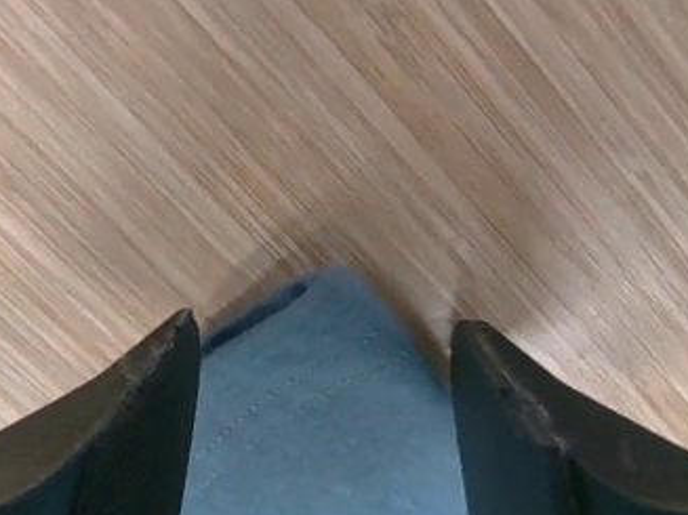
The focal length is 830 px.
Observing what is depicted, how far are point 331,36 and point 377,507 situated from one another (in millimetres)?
96

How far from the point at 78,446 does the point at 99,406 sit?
0.043 feet

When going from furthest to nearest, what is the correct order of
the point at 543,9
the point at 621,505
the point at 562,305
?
the point at 562,305 → the point at 543,9 → the point at 621,505

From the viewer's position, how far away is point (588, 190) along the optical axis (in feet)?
0.460

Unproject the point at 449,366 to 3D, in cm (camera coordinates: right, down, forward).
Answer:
(2.0, 2.1, 15.7)

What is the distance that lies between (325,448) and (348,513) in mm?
17

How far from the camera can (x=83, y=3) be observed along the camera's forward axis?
134 millimetres

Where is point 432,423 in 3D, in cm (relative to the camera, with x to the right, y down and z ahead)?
(1.7, 3.2, 16.2)

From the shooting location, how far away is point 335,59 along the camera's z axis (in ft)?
0.441

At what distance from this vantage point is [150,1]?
0.436ft

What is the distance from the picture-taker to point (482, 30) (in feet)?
0.429

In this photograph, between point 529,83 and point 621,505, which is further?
point 529,83

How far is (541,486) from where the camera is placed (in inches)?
3.65

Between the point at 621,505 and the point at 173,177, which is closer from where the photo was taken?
the point at 621,505

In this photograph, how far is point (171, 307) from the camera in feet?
0.512

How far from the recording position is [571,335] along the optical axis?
152mm

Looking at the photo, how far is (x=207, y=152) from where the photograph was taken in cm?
14.3

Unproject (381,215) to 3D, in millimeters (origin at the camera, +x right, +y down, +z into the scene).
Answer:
(7, -7, 145)

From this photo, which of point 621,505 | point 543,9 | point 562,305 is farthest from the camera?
point 562,305

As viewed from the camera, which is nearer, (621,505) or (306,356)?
(621,505)

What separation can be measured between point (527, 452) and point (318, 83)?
2.73 inches

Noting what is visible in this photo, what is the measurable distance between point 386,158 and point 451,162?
0.44 inches

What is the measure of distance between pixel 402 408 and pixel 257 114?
6.3 cm
